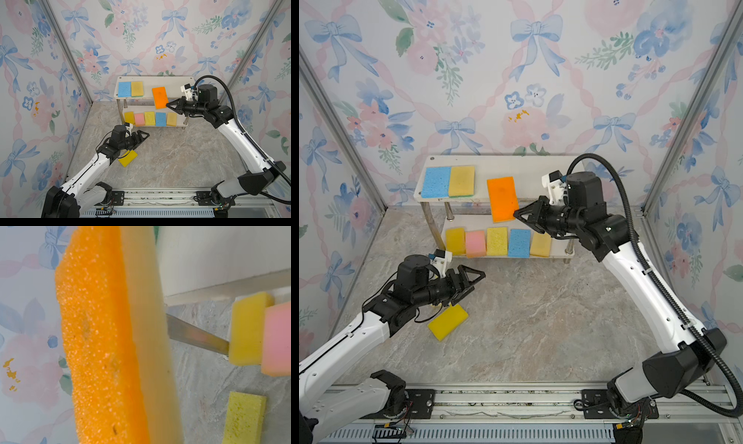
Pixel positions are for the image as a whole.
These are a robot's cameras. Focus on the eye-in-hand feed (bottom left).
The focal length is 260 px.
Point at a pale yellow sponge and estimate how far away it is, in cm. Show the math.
Pixel: (243, 426)
Edge pixels: (225, 425), (261, 431)
Span in pixels = √((261 − 225)² + (431 − 425)²) = 36 px
Physical span ≈ 7.3 cm
Depth = focal length × physical span ÷ span in pixels = 260 × 7.3 ÷ 36 = 52.7 cm
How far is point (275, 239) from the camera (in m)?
0.121
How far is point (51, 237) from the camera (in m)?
0.662
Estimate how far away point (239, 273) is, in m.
0.137
